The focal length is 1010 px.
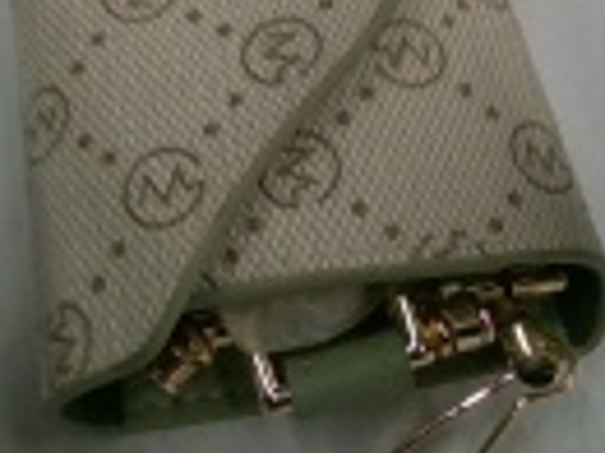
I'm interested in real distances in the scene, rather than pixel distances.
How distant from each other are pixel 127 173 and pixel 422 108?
30 mm

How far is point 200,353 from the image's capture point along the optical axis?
10.3 cm

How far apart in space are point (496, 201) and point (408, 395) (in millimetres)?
28

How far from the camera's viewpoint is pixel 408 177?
10.0cm

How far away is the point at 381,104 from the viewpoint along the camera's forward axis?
101 mm

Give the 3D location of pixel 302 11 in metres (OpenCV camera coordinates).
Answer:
(0.000, -0.022, 0.102)

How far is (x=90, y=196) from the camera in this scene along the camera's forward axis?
99 millimetres

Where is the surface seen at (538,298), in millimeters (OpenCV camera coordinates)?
(24, 7, 109)

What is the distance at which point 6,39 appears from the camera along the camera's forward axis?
136 mm

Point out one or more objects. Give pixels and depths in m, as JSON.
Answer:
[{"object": "dangling clasp", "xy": [454, 446], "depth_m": 0.117}, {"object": "key pouch", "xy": [284, 16], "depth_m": 0.102}]

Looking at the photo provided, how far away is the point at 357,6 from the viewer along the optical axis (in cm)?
10.2

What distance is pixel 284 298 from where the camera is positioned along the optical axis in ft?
0.335

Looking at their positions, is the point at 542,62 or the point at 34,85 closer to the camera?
the point at 34,85

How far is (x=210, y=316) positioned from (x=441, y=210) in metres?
0.025

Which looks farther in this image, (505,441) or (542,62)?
(542,62)

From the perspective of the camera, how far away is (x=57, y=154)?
103mm

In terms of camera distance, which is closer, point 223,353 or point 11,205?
point 223,353
